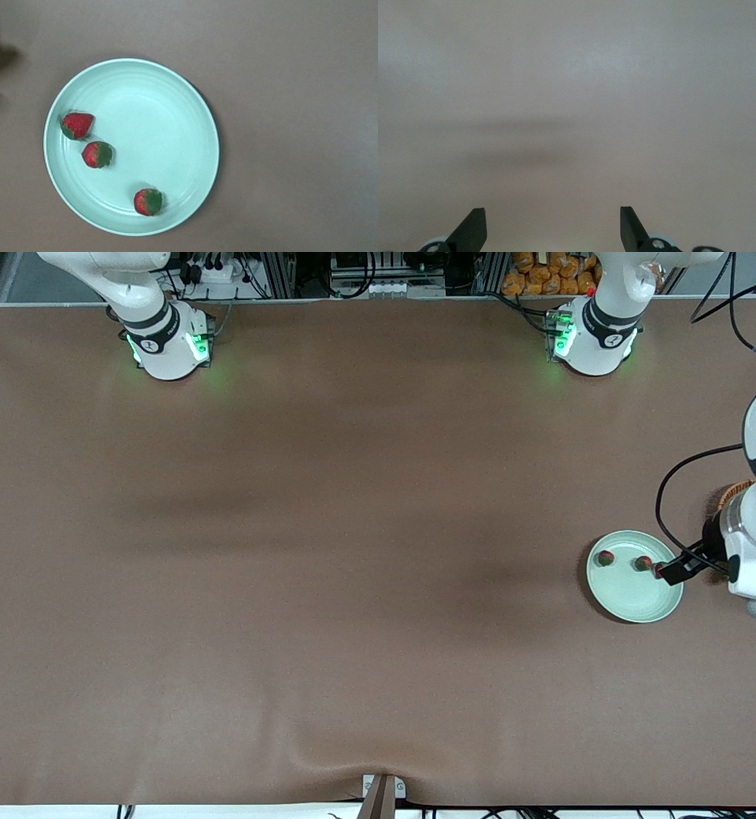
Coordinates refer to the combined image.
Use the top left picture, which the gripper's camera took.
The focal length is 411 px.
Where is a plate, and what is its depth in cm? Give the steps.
Position in the image: (176, 104)
Endpoints: (131, 58), (131, 235)
Size in the image = 235 - 58 = 177 px
True size: about 20.0 cm
Distance = focal length * true size / size in the image = 411 * 20.0 / 177 = 46.4 cm
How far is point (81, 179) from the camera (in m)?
0.486
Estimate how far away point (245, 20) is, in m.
0.433
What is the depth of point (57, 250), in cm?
52.2
